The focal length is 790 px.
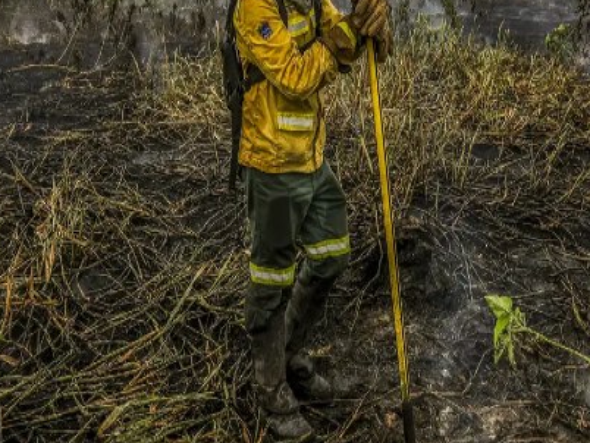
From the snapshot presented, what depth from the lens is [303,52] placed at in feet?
9.97

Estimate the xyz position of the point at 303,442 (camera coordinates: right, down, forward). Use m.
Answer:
(0.04, 0.90, 3.31)

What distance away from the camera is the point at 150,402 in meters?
3.54

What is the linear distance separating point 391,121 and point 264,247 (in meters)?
2.12

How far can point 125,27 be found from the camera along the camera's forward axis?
9033 mm

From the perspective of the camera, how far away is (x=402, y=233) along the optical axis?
4.14m

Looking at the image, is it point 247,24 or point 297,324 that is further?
point 297,324

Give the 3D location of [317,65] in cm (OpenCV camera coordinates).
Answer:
(8, -58, 289)

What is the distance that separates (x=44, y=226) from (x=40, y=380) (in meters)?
1.16

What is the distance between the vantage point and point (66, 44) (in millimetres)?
9236

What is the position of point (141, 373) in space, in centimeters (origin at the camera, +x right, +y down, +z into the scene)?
(-70, 69, 371)

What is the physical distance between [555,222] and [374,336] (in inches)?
53.9

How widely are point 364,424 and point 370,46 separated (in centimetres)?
157

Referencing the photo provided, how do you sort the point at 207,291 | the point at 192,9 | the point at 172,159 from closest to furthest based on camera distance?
1. the point at 207,291
2. the point at 172,159
3. the point at 192,9

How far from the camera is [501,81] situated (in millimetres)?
6372

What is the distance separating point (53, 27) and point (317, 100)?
792 cm

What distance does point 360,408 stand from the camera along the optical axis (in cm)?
343

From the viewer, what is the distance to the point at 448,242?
170 inches

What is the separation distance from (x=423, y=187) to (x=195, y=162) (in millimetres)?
1663

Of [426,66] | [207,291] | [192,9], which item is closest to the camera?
[207,291]

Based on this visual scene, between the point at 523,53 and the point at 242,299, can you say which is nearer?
the point at 242,299

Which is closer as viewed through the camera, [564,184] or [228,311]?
[228,311]

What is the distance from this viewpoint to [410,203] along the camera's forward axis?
4.60m
